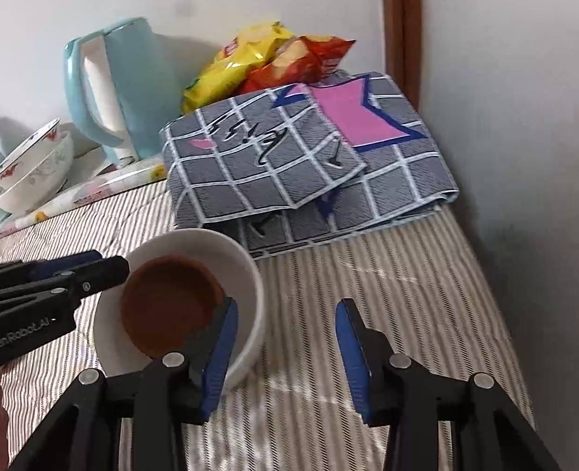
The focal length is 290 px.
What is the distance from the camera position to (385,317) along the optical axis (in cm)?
19.8

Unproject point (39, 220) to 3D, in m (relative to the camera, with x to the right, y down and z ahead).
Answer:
(-0.403, -0.022, 0.337)

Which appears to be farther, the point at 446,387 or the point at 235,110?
the point at 235,110

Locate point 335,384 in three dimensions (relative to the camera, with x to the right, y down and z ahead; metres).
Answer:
(0.031, 0.100, 0.174)

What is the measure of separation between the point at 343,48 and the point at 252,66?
11.8 centimetres

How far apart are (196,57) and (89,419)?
1.646ft

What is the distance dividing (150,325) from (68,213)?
0.310 m

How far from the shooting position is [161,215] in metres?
0.300

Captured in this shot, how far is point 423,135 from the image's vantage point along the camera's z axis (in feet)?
0.796

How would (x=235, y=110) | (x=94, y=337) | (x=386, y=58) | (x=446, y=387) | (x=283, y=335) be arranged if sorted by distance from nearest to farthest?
(x=446, y=387)
(x=94, y=337)
(x=283, y=335)
(x=235, y=110)
(x=386, y=58)

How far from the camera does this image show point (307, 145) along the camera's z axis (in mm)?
267

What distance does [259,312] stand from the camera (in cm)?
15.2

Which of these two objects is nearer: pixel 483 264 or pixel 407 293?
pixel 407 293

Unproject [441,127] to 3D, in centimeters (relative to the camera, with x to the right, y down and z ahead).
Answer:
(25.1, -17.7, 40.6)

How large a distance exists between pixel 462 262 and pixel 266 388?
186mm

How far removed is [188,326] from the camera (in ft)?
0.576

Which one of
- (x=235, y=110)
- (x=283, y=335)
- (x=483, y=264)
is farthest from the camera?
(x=483, y=264)

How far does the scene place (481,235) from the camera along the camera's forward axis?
0.361 metres

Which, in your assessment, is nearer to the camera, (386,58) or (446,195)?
(446,195)

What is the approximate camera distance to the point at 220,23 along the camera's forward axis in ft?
1.190

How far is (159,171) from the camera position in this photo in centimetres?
32.2

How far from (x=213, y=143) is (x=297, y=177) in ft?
0.316

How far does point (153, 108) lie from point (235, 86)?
0.370ft
